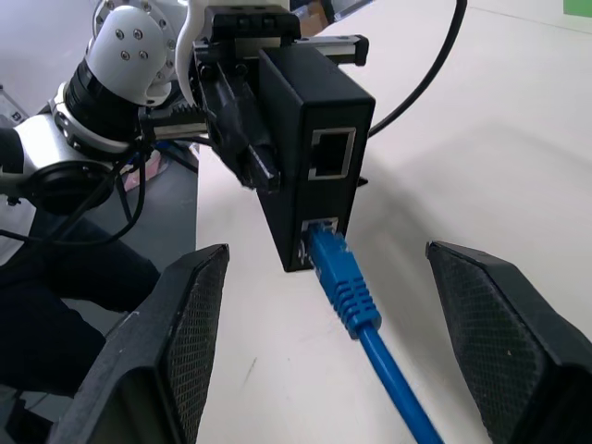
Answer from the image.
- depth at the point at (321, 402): 18.9 centimetres
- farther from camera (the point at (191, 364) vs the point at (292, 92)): the point at (292, 92)
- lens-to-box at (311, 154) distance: 9.7 centimetres
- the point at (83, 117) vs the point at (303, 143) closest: the point at (303, 143)
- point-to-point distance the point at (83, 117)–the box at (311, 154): 21.1 centimetres
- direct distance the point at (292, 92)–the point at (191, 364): 6.9 centimetres
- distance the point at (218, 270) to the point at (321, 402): 12.9 centimetres
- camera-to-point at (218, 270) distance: 9.5 centimetres
